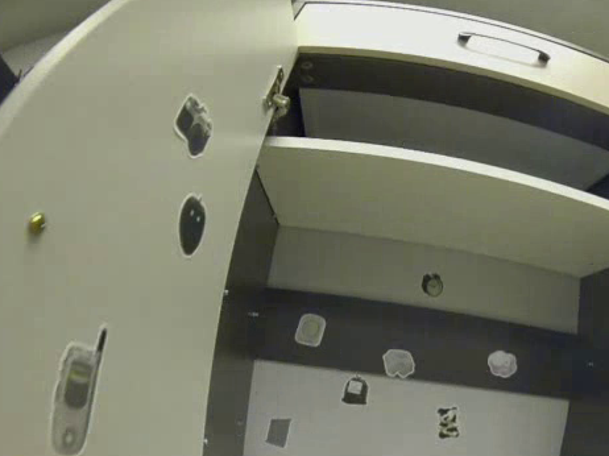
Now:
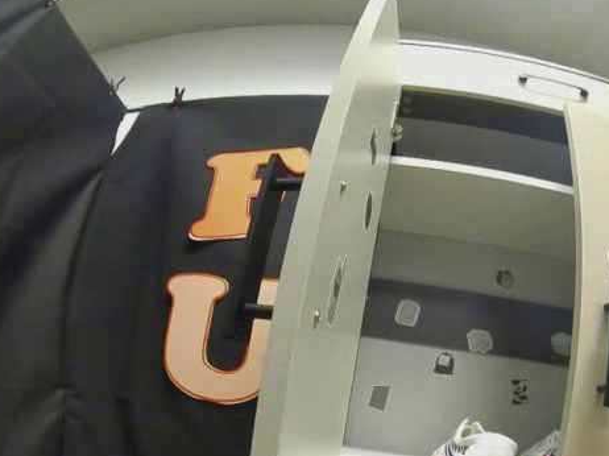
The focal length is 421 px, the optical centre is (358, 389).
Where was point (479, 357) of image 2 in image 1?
[397, 383]
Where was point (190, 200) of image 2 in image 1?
hidden
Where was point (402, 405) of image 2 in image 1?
[305, 441]
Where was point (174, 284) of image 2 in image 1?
hidden
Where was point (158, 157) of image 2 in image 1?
hidden
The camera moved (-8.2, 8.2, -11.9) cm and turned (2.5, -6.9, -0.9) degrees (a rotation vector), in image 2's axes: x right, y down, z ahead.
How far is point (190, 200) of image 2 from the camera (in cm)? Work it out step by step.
Match in image 1: hidden, so can't triangulate
Depth ≈ 88.5 cm
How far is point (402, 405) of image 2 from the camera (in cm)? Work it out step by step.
Match in image 1: (305, 441)
Lens distortion: too large to triangulate
Depth ≈ 73.2 cm
